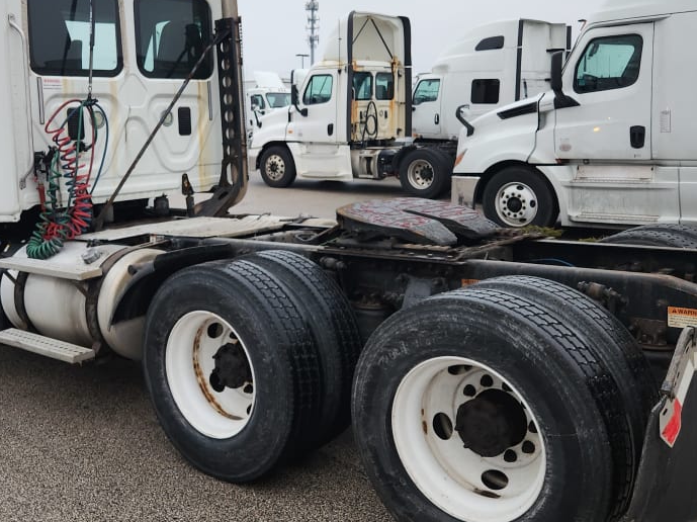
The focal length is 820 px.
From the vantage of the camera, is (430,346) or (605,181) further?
(605,181)

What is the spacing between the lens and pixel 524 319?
2.77m

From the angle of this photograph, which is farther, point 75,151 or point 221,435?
point 75,151

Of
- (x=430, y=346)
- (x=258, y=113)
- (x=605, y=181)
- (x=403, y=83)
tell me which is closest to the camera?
(x=430, y=346)

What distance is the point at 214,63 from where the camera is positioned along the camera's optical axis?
18.8 ft

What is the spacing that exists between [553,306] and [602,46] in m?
6.92

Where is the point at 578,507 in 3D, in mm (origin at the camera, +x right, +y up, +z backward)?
(686, -742, -2668)

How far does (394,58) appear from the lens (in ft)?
55.5

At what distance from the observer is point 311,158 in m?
17.4

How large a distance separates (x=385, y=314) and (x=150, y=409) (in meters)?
1.61

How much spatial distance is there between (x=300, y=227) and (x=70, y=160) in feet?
4.72

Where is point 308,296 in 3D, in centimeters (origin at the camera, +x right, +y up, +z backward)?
(-18, -15, -356)

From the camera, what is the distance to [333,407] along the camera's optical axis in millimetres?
3551

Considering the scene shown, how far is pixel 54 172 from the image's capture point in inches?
184

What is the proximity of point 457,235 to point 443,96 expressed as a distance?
13030mm

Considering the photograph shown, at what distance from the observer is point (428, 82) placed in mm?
17096

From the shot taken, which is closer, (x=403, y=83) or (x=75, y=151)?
(x=75, y=151)

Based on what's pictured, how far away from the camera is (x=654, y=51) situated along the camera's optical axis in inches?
339

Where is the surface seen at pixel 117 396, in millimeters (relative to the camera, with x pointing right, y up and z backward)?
(-1358, -796, -4784)

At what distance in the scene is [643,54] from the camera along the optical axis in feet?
28.5

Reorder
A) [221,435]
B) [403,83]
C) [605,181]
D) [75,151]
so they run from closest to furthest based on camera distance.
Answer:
[221,435] < [75,151] < [605,181] < [403,83]

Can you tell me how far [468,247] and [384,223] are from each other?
1.46 ft

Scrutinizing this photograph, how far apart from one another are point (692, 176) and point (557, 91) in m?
1.77
